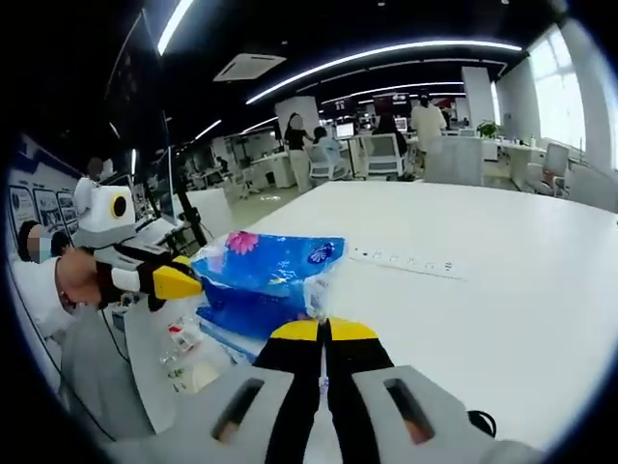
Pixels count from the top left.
Between the spot at [266, 153] and the spot at [236, 199], the nearer to the camera turns out to be the spot at [236, 199].
The spot at [471, 343] has a depth from the camera of 0.20 metres.
Looking at the spot at [266, 144] and the spot at [273, 275], the camera sits closer to the spot at [273, 275].
Comparing how far the spot at [433, 90] and the spot at [219, 263] are from the camera, the farther is the spot at [433, 90].
The segment joining the spot at [219, 263] and the spot at [433, 90] has a length of 6.29 metres.
distance from the spot at [266, 144] to the spot at [273, 275] is roughly 6.18 metres
